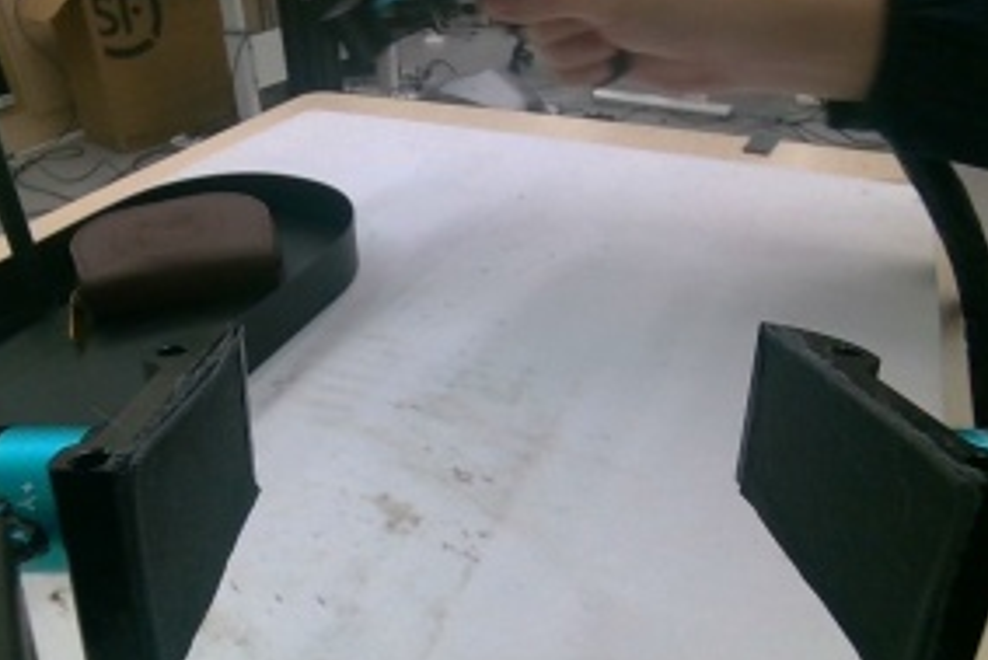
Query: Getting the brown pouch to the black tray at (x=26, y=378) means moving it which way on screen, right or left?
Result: Left
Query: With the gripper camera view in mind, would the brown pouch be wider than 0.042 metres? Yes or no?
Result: Yes
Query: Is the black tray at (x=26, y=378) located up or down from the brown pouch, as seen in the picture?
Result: Down
